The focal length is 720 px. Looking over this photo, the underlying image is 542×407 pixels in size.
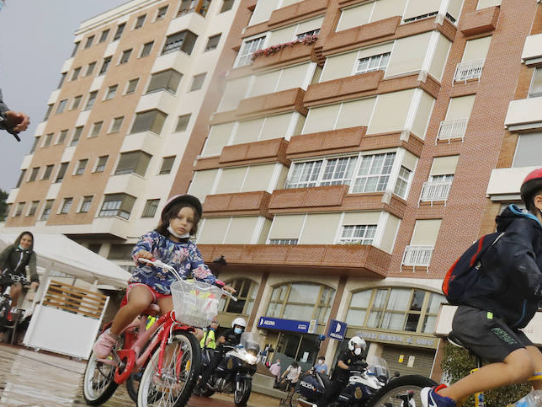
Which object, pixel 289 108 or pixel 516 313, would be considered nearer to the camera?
pixel 516 313

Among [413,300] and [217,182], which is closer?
[413,300]

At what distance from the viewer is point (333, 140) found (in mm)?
32763

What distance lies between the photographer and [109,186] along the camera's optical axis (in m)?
45.3

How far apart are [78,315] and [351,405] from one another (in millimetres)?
7042

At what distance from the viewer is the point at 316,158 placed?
33619 millimetres

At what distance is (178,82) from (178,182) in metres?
7.65

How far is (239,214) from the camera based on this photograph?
36.1 metres

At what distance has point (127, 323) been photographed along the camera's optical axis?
5.75 meters

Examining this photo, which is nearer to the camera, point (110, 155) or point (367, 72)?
point (367, 72)

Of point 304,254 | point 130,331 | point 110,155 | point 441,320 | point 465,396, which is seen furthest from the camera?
point 110,155

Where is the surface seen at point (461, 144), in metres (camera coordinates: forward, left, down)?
(29.12, -7.66, -2.33)

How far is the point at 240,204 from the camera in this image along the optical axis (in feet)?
118

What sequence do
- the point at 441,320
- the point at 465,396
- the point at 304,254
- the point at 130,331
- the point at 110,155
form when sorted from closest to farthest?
the point at 465,396, the point at 130,331, the point at 441,320, the point at 304,254, the point at 110,155

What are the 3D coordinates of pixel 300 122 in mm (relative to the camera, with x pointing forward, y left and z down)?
(35679, -1475, -3899)

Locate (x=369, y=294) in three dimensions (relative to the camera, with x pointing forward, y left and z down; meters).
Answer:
(29.62, -4.07, 3.78)

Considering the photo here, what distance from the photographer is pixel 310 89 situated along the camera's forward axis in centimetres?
3533

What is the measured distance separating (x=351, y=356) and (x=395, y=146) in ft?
58.1

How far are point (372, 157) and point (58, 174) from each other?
28.1 metres

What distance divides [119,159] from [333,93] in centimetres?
1762

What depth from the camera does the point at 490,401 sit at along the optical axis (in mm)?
13417

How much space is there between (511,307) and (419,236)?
84.0 ft

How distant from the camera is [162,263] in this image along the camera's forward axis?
549 centimetres
